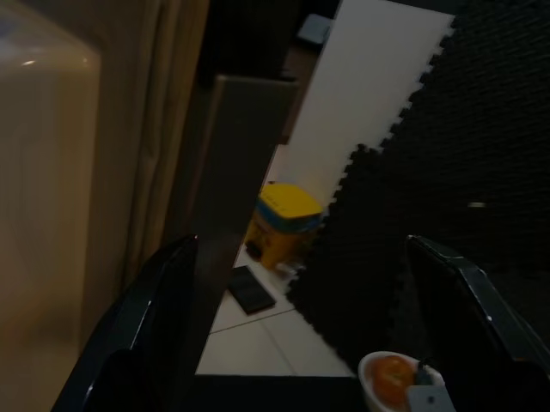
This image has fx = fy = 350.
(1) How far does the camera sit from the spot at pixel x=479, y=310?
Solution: Approx. 7.2cm.
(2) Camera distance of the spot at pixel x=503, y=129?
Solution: Approx. 84.9cm.
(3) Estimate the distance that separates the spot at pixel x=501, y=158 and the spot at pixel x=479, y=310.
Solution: Approx. 94.5cm.
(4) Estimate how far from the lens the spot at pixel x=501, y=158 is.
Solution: Approx. 85.1cm.
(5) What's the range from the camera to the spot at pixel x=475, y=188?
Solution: Approx. 87.8cm.
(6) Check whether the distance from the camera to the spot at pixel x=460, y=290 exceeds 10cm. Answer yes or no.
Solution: No.
